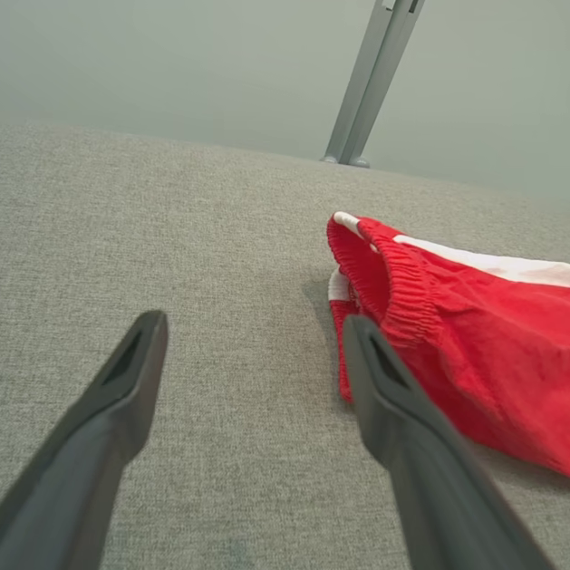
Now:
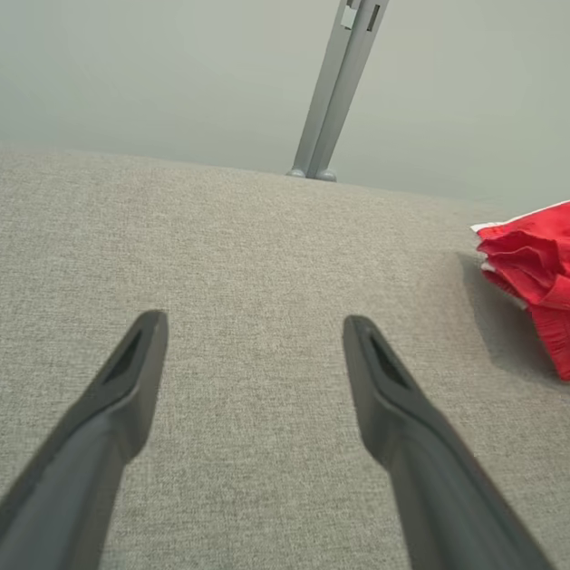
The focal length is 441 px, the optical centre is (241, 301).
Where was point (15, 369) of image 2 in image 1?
[63, 355]
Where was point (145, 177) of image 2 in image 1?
[184, 160]
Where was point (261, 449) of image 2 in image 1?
[315, 445]
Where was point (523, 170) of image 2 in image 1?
[564, 162]
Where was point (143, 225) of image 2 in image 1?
[185, 210]
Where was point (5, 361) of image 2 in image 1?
[52, 346]
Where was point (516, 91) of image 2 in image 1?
[560, 78]
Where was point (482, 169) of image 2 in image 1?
[521, 160]
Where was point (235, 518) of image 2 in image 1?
[291, 518]
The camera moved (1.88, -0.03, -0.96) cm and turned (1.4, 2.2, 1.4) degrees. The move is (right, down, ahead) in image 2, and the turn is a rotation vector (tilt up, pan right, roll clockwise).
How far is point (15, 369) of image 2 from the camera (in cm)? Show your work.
In image 1: (63, 355)
Lens distortion: small
With the camera's turn undone = (63, 355) rotated by (-1.4, -2.2, -1.4) degrees = (44, 372)
Shift in x = 44 - 15 = 29 px
Pixels from centre = 44 - 241 = -197 px
Depth = (focal length * move right - pixels from centre * move ahead) / shift = (441 * 1.88 - (-197) * (-0.96)) / 29 = (829.08 - 189.12) / 29 = 639.96 / 29 = 22.1 cm
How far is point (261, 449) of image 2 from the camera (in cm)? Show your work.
In image 1: (315, 445)
Lens distortion: small
With the camera's turn undone = (315, 445) rotated by (-1.4, -2.2, -1.4) degrees = (302, 454)
Shift in x = 302 - 261 = 41 px
Pixels from centre = 302 - 241 = 61 px
Depth = (focal length * move right - pixels from centre * move ahead) / shift = (441 * 1.88 - 61 * (-0.96)) / 41 = (829.08 - (-58.56)) / 41 = 887.64 / 41 = 21.6 cm
